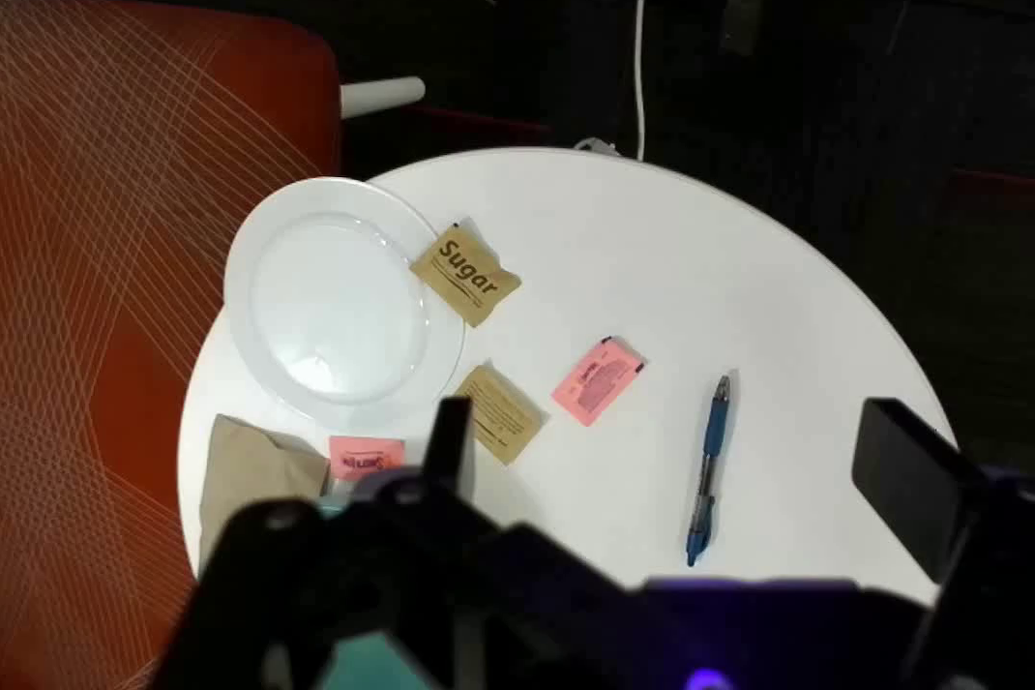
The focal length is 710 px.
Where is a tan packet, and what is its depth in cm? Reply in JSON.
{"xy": [458, 267], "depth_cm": 47.4}
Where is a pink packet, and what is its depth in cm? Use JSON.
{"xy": [607, 369], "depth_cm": 47.8}
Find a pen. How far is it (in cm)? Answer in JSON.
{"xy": [702, 514], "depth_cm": 48.6}
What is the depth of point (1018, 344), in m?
1.15
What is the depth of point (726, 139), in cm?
114.3
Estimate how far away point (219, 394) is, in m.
0.55
